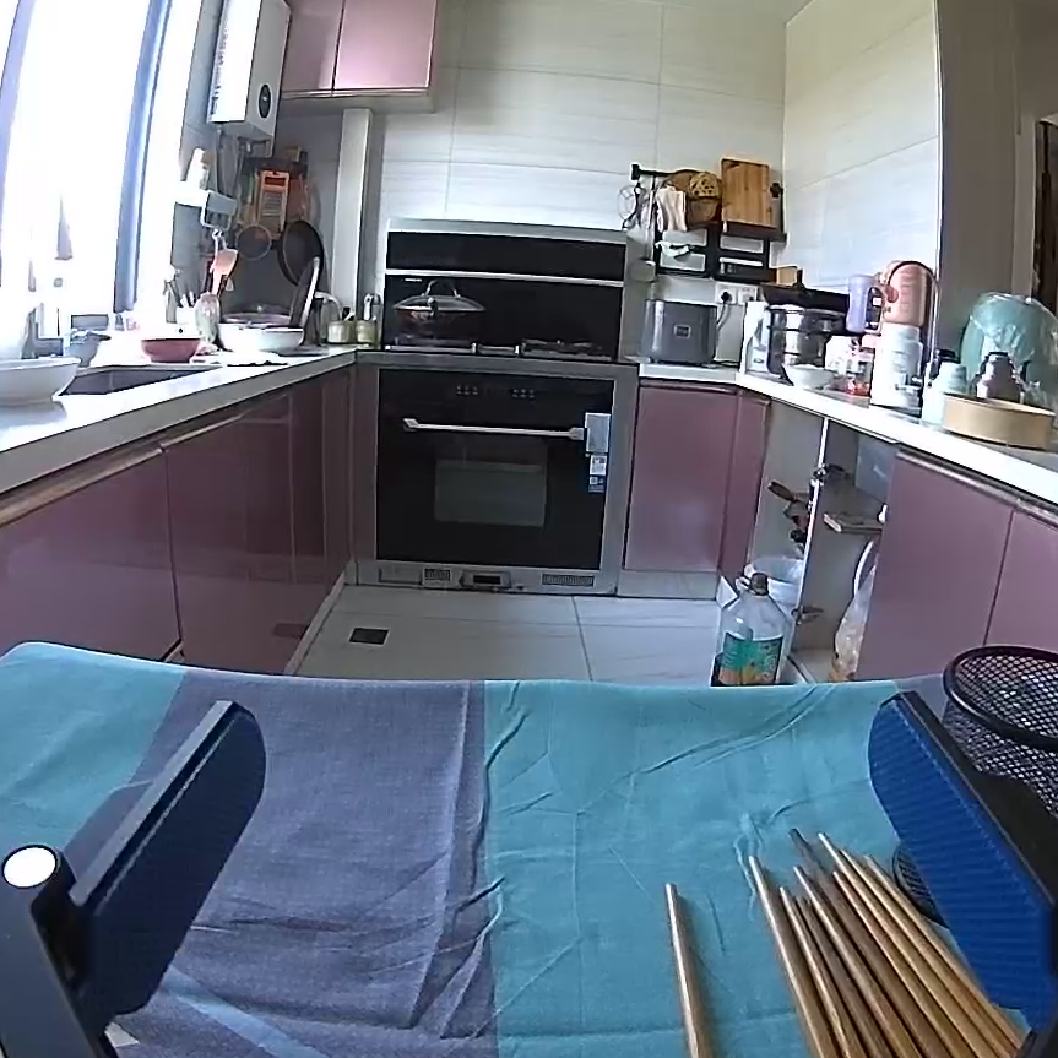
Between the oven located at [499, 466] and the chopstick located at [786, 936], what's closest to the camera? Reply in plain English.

I'd say the chopstick.

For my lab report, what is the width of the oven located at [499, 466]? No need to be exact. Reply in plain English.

Around 875 mm across.

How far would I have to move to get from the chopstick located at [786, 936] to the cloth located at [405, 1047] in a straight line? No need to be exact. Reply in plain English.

They're about 144 mm apart.

